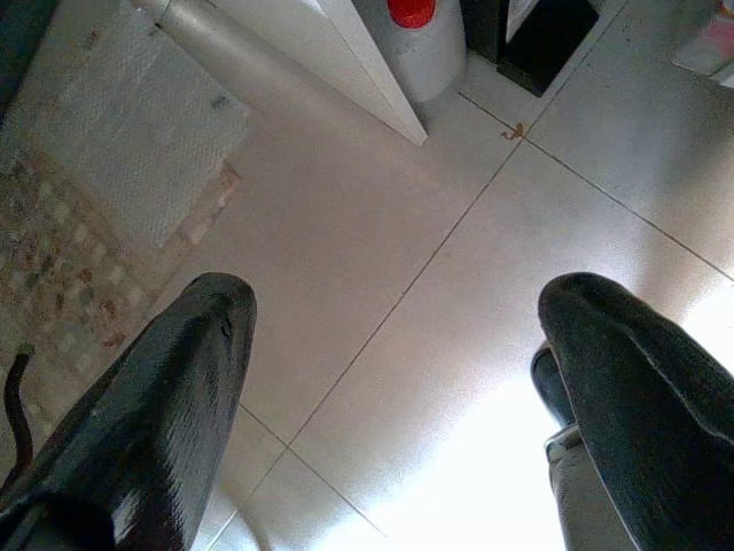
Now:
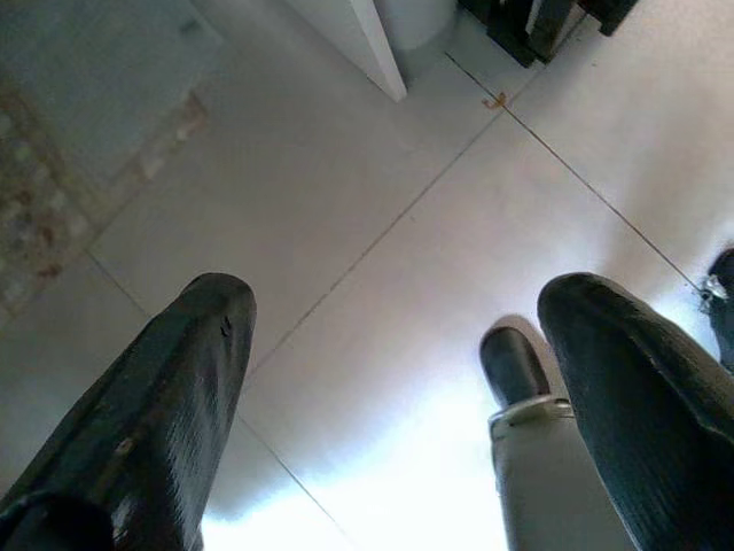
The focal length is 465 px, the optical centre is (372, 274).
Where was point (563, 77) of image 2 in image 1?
[576, 101]
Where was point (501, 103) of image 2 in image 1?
[519, 133]
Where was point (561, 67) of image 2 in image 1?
[573, 92]
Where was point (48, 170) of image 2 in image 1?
[104, 248]
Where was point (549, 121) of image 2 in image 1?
[569, 144]
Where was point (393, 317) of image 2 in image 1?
[441, 349]
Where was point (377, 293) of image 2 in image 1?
[422, 328]
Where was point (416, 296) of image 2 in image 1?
[461, 327]
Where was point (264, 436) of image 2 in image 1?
[329, 478]
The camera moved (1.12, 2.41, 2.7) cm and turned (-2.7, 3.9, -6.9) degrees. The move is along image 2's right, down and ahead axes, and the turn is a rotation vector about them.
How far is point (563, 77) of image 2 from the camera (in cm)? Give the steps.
In image 1: (576, 101)
Lens distortion: small
With the camera's turn undone = (576, 101) rotated by (2.7, -3.9, 6.9) degrees = (563, 105)
Shift in y = 105 - 77 = 28 px
Pixels from centre = 105 - 274 = -169 px
Depth = (focal length * move down - pixels from centre * move ahead) / shift = (465 * 2.41 - (-169) * 2.7) / 28 = (1120.65 - (-456.3)) / 28 = 1576.95 / 28 = 56.3 cm
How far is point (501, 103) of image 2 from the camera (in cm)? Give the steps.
In image 1: (519, 133)
Lens distortion: small
With the camera's turn undone = (519, 133) rotated by (2.7, -3.9, 6.9) degrees = (504, 129)
Shift in y = 129 - 103 = 26 px
Pixels from centre = 129 - 274 = -145 px
Depth = (focal length * move down - pixels from centre * move ahead) / shift = (465 * 2.41 - (-145) * 2.7) / 26 = (1120.65 - (-391.5)) / 26 = 1512.15 / 26 = 58.2 cm
